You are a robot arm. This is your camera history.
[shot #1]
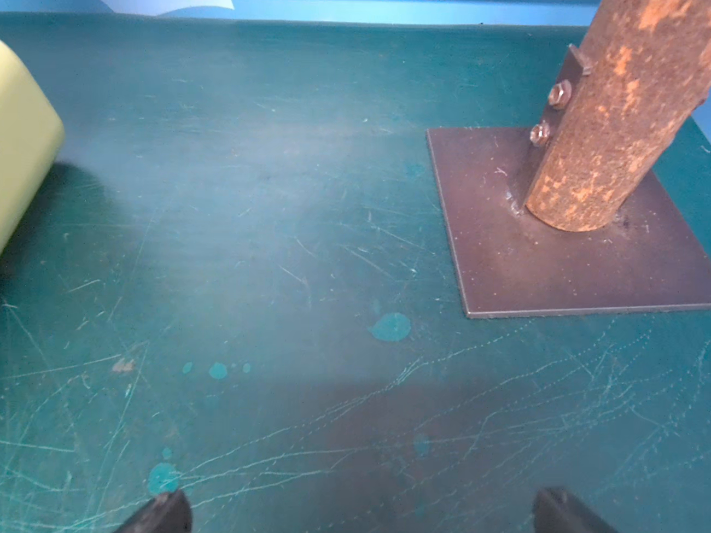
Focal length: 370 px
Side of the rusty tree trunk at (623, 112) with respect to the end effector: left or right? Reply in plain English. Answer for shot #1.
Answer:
Right.
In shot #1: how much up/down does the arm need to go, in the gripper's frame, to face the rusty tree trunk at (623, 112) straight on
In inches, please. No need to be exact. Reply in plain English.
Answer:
A correction of 4 in up.
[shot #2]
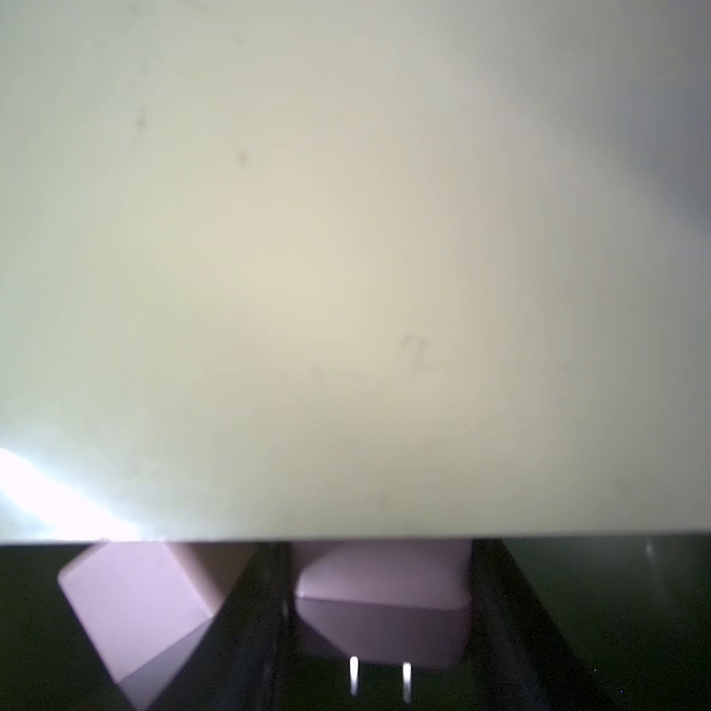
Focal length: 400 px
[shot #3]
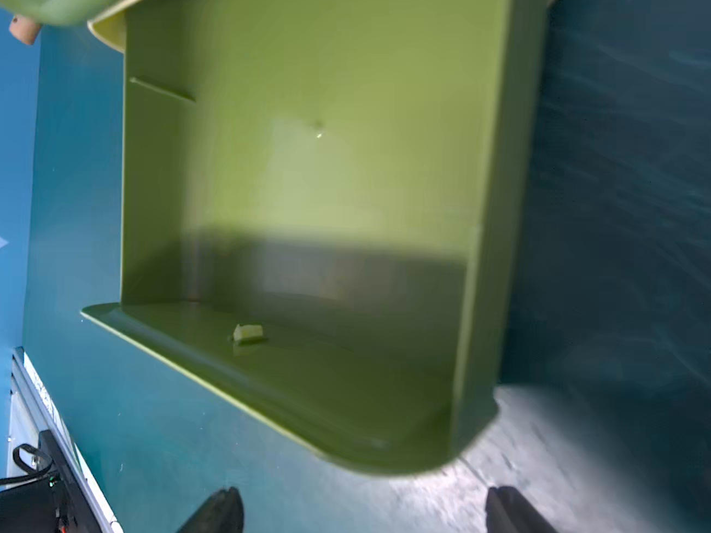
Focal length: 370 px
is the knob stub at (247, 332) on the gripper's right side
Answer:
no
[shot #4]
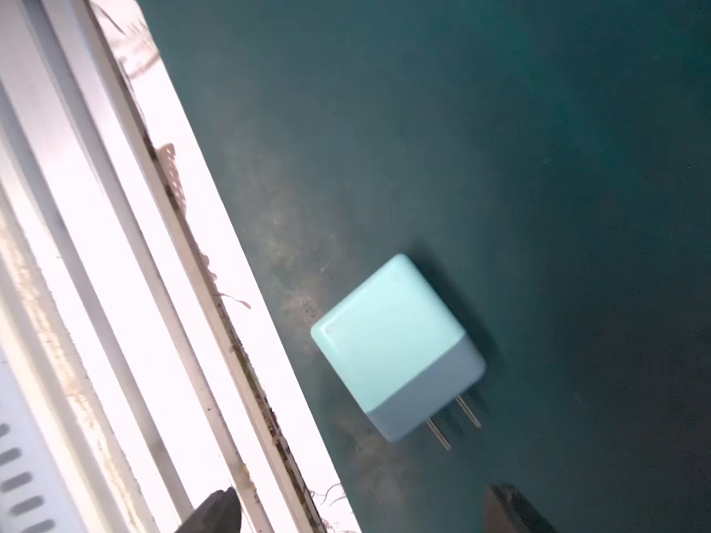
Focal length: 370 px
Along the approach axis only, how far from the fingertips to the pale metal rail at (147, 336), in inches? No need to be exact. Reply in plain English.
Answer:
Something like 3 in.
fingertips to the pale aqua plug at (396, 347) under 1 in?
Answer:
no
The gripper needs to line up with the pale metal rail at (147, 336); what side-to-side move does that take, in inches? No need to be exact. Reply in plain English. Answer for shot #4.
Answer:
For the pale metal rail at (147, 336): 4 in left.
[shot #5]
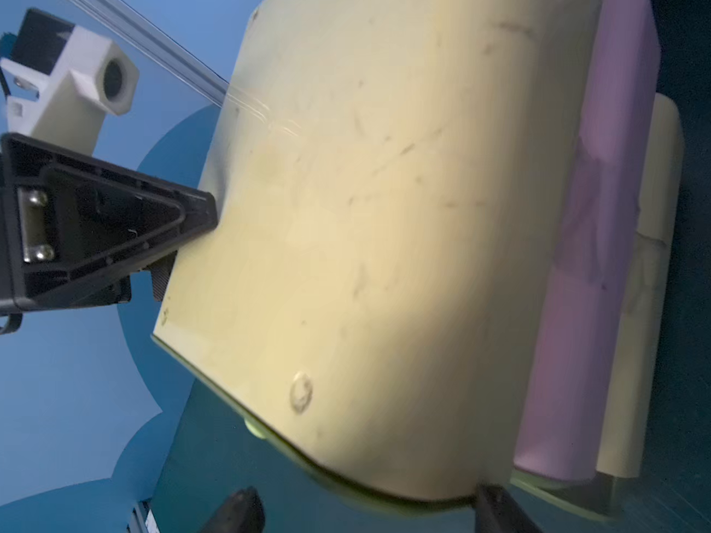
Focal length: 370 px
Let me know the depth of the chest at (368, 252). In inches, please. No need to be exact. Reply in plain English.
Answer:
Maybe 4 in.
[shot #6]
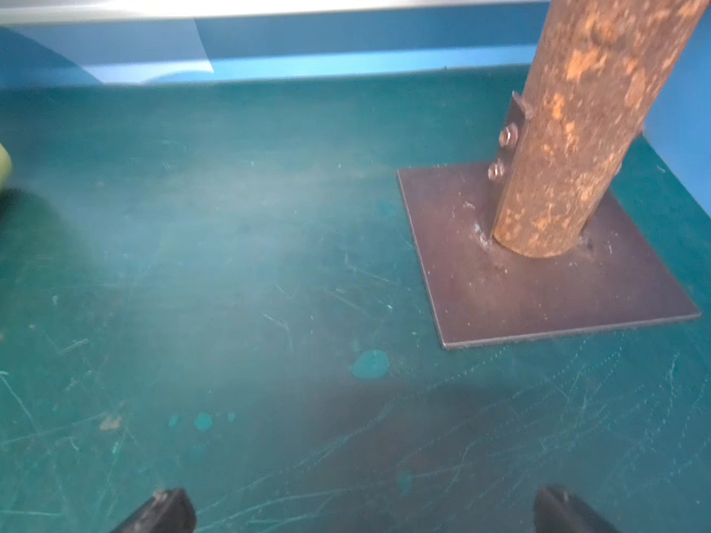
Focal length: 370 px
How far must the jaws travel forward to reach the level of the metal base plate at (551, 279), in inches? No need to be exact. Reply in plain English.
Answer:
6 in more.
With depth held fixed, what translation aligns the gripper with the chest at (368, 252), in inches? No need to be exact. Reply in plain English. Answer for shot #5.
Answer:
It needs 0 in left and 2 in up.
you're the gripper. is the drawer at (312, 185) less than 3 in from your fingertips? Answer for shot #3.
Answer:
no
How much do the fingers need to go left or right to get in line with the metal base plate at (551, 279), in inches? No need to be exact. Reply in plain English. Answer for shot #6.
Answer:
Just about 5 in right.
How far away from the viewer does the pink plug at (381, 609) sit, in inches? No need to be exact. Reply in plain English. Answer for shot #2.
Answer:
Roughly 3 in.
